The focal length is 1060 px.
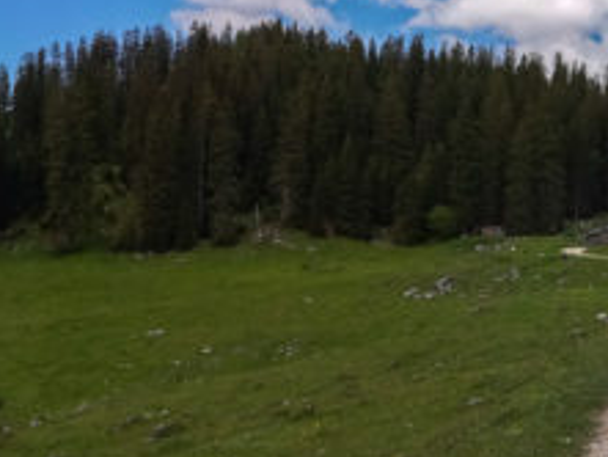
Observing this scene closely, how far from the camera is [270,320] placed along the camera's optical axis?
72.8 m

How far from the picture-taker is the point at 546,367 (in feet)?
113

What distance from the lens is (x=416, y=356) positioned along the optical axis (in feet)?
152

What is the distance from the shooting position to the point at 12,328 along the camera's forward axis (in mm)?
83316

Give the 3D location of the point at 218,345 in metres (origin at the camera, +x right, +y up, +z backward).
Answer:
(-4.00, -6.87, -66.36)

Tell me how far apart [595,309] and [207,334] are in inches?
1072

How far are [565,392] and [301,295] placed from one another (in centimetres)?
5473

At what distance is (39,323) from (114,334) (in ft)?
33.3

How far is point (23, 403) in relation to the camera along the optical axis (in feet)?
205

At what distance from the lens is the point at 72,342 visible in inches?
2939

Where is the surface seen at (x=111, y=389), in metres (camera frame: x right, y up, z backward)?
(-8.88, -8.42, -60.83)

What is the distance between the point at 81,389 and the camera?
6298 cm

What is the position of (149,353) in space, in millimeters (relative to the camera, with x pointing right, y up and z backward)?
(-7897, -7429, -68240)

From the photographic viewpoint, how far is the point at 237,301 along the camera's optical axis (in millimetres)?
84112

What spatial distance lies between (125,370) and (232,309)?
16.1 metres

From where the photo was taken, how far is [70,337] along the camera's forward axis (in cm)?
7651
